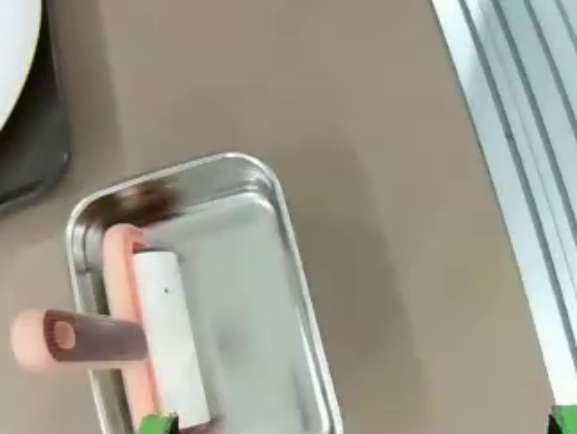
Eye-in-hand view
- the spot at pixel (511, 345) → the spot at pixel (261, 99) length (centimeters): 21.7
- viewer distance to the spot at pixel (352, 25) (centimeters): 41.1
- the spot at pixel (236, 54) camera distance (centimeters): 42.0
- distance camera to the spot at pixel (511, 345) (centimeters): 35.8
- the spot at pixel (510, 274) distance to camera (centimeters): 36.6
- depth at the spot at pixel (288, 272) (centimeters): 38.6
